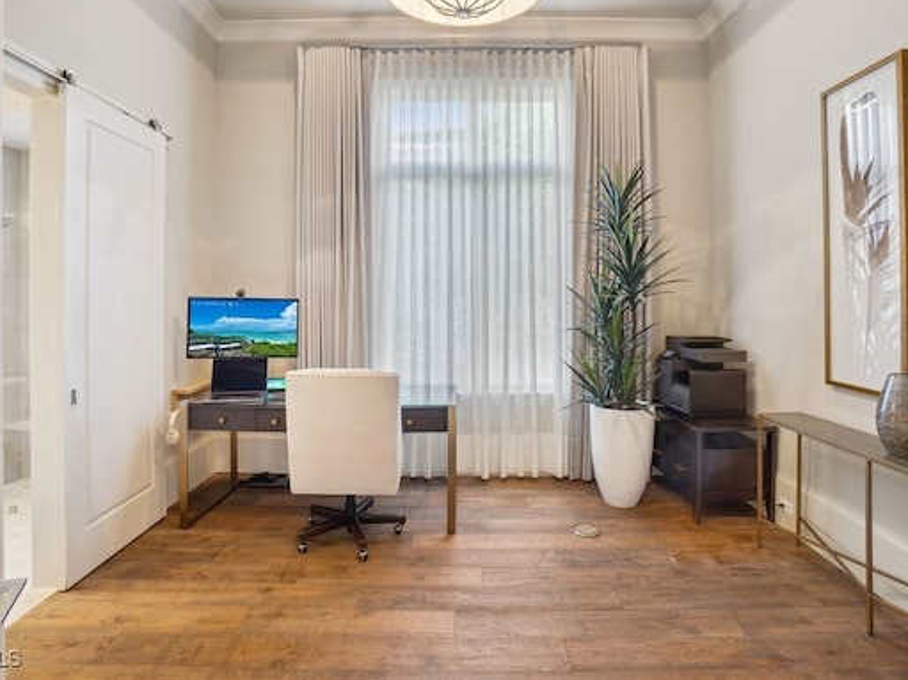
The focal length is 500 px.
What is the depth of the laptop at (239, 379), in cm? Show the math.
Edges: (211, 378), (267, 377)
True span ~ 35.7 cm
Span in the image = sqrt((267 - 211)**2 + (378 - 377)**2) = 56 px
Distance from the camera = focal length * true span / span in the image = 500 * 35.7 / 56 = 318.8 cm
